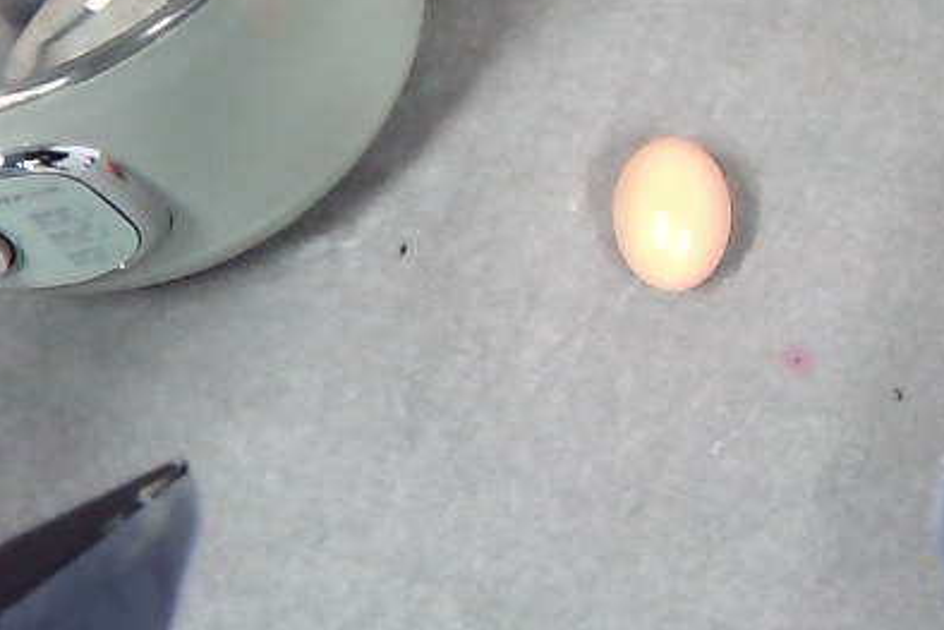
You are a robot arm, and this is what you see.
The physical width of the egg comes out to 4 cm.
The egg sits 38 cm from the camera.
